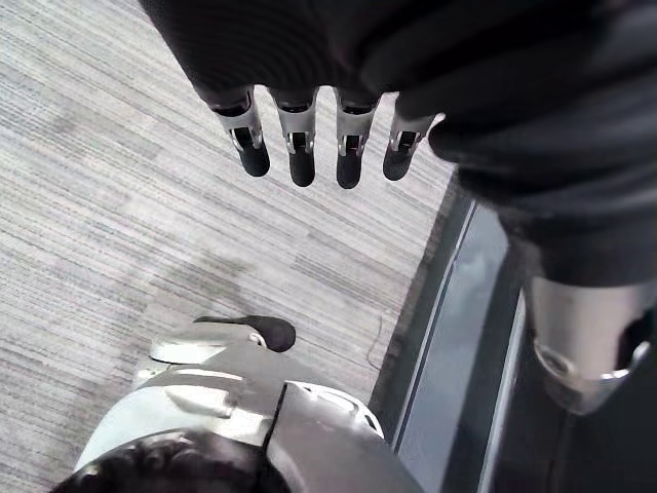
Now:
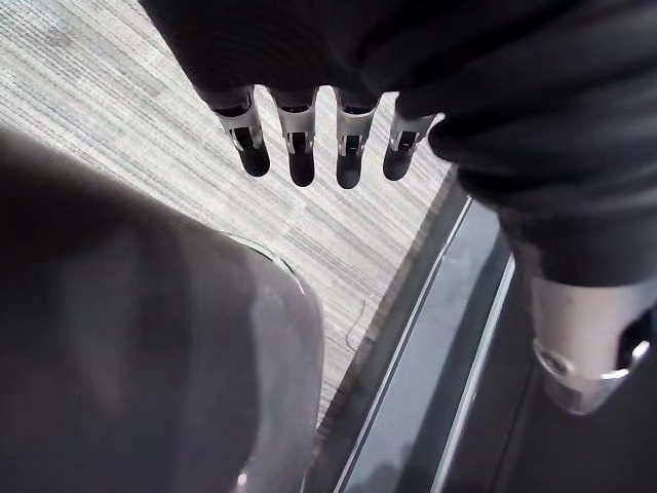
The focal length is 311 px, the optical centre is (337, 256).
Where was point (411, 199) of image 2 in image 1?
[416, 207]
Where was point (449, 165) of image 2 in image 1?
[452, 166]
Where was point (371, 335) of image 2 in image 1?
[393, 351]
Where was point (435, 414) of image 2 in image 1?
[468, 430]
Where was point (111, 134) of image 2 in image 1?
[119, 201]
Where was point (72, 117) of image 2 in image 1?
[83, 193]
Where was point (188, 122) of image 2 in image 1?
[186, 176]
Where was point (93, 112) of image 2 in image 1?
[101, 184]
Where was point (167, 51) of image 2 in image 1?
[159, 116]
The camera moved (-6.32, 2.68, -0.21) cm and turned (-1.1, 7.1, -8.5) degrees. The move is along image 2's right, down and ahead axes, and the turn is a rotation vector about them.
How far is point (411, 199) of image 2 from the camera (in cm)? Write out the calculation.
In image 1: (416, 207)
Lens distortion: small
With the camera's turn undone = (416, 207) rotated by (1.1, -7.1, 8.5) degrees = (383, 211)
Parallax in x = 383 − 411 = -28 px
Pixels from centre = 383 − 337 = 46 px
Depth = (focal length × move right − pixels from centre × move ahead) ÷ parallax = (311 × (-6.32) − 46 × (-0.21)) ÷ (-28) = (-1965.52 − (-9.66)) ÷ (-28) = -1955.86 ÷ (-28) = 69.9 cm
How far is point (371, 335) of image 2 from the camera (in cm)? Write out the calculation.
In image 1: (393, 351)
Lens distortion: small
With the camera's turn undone = (393, 351) rotated by (1.1, -7.1, 8.5) degrees = (340, 348)
Parallax in x = 340 − 371 = -31 px
Pixels from centre = 340 − 337 = 3 px
Depth = (focal length × move right − pixels from centre × move ahead) ÷ parallax = (311 × (-6.32) − 3 × (-0.21)) ÷ (-31) = (-1965.52 − (-0.63)) ÷ (-31) = -1964.89 ÷ (-31) = 63.4 cm
